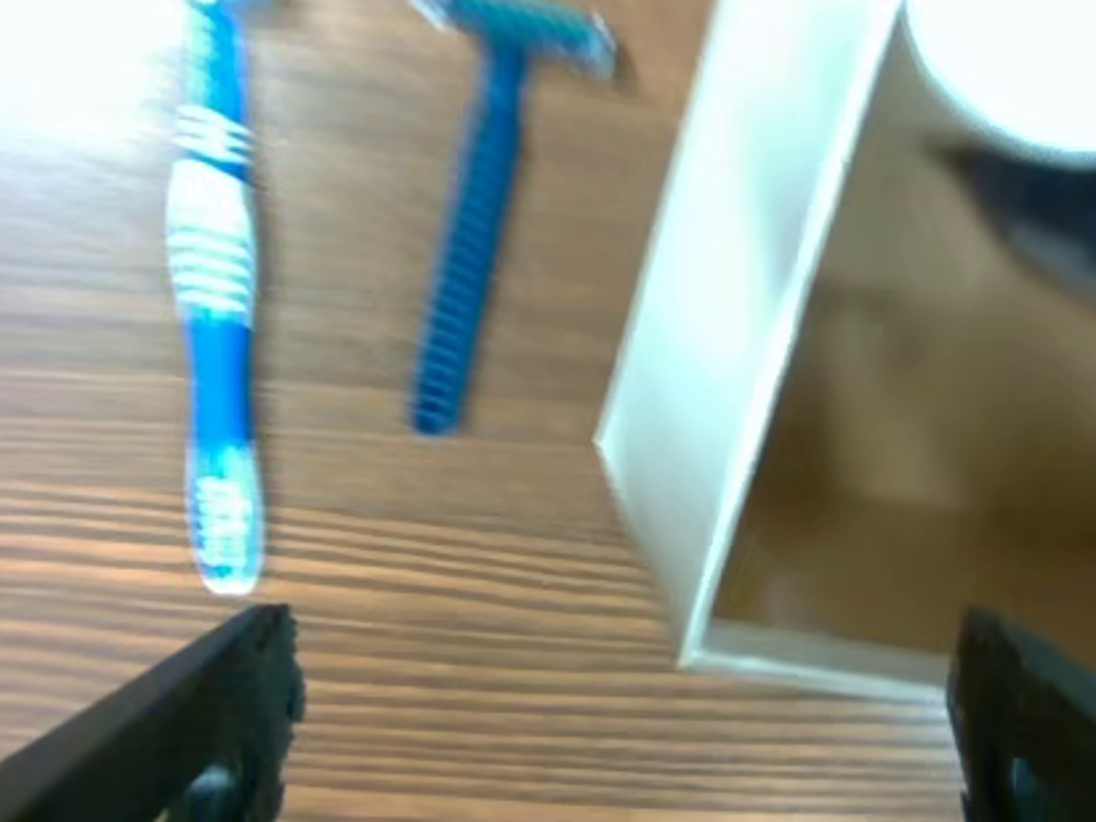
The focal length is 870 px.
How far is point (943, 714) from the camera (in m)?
0.30
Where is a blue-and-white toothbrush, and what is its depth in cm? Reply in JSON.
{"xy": [211, 198], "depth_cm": 21.2}
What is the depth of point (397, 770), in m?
0.27
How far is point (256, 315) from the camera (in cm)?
22.6
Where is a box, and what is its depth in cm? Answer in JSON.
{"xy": [908, 440], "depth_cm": 26.5}
